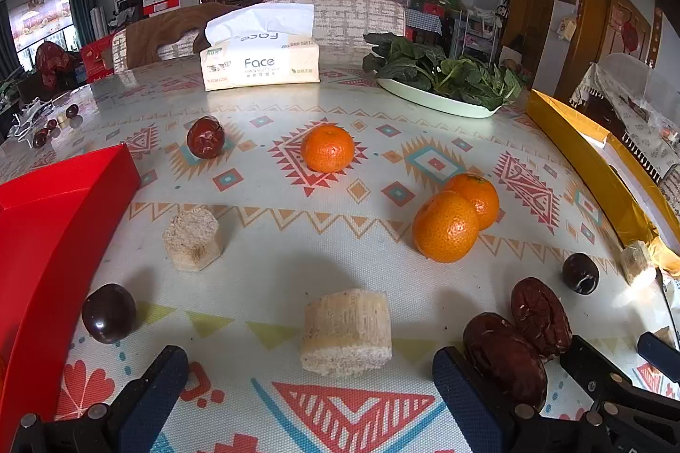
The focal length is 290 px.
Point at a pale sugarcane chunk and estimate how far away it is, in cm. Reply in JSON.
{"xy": [346, 339], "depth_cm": 9.0}
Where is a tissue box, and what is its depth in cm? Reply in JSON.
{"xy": [259, 65], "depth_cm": 27.3}
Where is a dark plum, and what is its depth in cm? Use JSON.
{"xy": [109, 313], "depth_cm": 10.4}
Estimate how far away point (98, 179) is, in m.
0.134
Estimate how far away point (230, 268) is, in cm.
14.3
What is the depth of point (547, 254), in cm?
15.0
